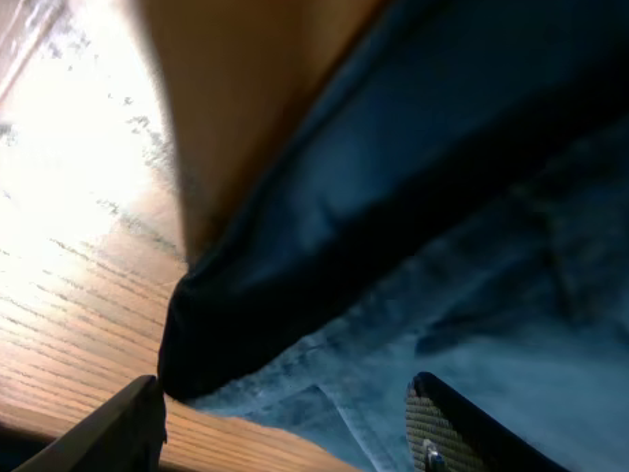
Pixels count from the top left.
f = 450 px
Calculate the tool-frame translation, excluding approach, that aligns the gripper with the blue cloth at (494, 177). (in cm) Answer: right 4.3 cm, up 4.4 cm
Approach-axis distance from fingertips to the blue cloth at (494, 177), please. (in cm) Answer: 1.6 cm
